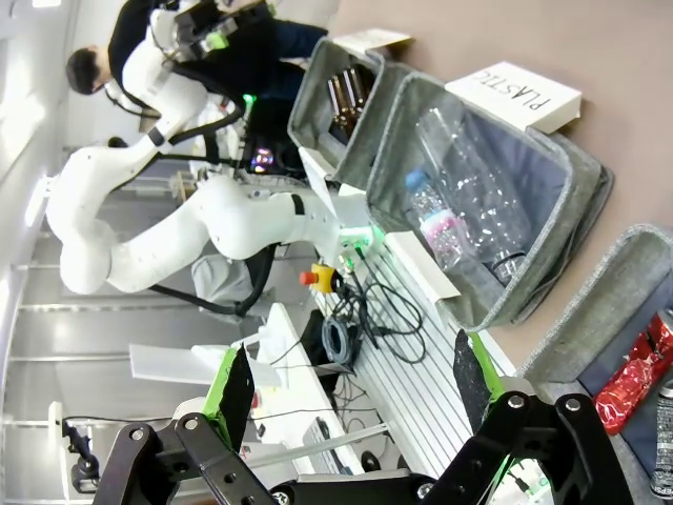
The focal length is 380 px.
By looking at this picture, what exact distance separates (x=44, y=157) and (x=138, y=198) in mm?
1357

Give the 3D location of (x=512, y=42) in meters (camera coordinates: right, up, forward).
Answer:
(0.235, 0.289, 0.418)

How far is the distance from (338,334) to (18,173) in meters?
3.47

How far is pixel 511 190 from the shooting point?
1.429ft

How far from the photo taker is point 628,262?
281 millimetres

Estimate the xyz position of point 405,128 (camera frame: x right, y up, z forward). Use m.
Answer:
(0.098, 0.185, 0.518)

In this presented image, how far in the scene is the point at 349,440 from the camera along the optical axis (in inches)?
32.34

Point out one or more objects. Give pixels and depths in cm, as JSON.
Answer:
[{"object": "red can", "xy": [631, 382], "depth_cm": 26.9}]

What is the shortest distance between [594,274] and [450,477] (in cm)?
27.2

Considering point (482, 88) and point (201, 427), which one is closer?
point (201, 427)

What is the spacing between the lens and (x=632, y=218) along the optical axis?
30.8 cm

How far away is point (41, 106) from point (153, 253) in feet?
12.19

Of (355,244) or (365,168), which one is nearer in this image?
(365,168)

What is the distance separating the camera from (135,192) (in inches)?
172.76

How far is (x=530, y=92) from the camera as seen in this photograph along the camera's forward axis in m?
0.34

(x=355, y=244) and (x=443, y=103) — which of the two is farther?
(x=355, y=244)

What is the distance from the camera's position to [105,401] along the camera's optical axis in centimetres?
255.6

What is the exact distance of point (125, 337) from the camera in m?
3.02
